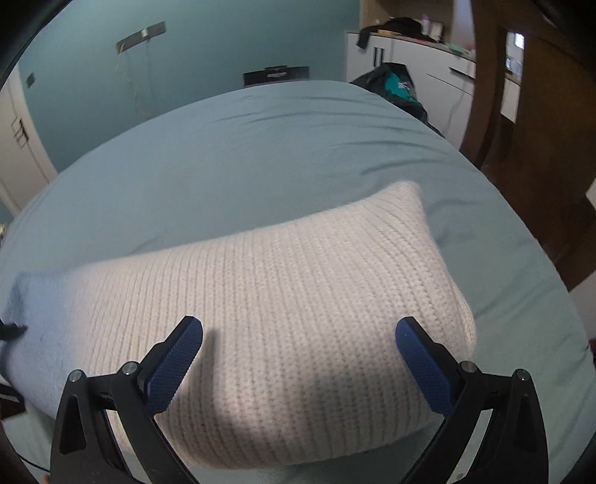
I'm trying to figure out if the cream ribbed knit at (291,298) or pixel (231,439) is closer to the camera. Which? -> pixel (231,439)
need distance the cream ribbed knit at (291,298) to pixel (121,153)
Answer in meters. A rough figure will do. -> roughly 0.62 meters
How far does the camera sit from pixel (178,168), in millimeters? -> roughly 347 millimeters
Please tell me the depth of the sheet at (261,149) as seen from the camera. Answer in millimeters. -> roughly 381 millimeters
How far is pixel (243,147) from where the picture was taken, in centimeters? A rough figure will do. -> roughly 39 centimeters
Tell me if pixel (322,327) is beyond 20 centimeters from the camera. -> no
